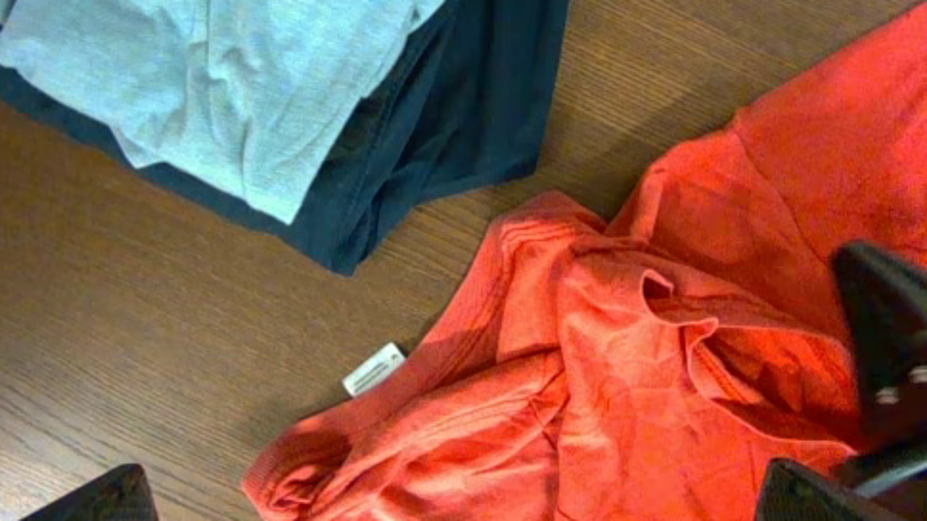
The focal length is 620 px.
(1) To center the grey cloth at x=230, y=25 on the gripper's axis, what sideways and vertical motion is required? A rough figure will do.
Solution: left: 0.09 metres / up: 0.05 metres
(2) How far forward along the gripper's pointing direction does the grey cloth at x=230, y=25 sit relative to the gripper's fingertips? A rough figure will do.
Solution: about 0.18 metres
